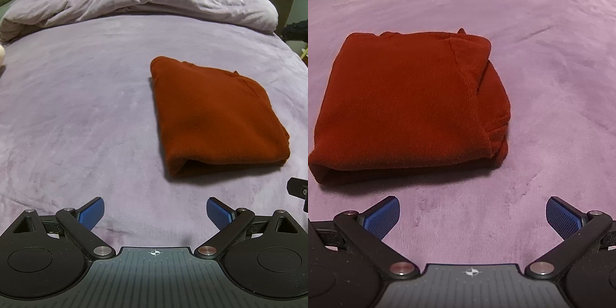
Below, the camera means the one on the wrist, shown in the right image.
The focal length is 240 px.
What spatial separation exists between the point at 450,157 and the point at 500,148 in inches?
2.09

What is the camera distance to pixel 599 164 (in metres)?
0.236

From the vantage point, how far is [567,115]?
0.276 meters

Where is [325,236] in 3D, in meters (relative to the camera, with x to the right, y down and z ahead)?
(-0.056, 0.035, 0.081)

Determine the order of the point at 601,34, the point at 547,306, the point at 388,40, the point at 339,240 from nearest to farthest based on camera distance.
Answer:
the point at 547,306 → the point at 339,240 → the point at 388,40 → the point at 601,34

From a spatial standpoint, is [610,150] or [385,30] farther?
[385,30]

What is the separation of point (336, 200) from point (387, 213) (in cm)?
16.0

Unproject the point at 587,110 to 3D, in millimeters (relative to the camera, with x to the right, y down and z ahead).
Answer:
(165, -57, 277)

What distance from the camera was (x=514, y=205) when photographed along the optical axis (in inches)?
8.84

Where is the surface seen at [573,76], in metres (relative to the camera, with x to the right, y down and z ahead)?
(0.166, -0.115, 0.312)

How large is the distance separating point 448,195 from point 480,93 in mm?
113

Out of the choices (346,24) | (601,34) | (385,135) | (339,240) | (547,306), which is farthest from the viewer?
(346,24)

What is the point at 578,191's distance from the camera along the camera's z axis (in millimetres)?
223

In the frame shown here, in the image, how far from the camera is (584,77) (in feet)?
1.015

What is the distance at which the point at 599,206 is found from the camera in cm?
20.9

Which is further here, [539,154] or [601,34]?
[601,34]

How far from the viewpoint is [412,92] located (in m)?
0.242

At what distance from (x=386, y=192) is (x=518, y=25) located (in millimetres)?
361

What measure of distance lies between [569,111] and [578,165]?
0.079 meters

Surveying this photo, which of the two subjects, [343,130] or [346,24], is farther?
[346,24]

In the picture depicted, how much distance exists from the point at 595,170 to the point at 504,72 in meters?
0.186

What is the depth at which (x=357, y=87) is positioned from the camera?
0.246m

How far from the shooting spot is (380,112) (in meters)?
0.231
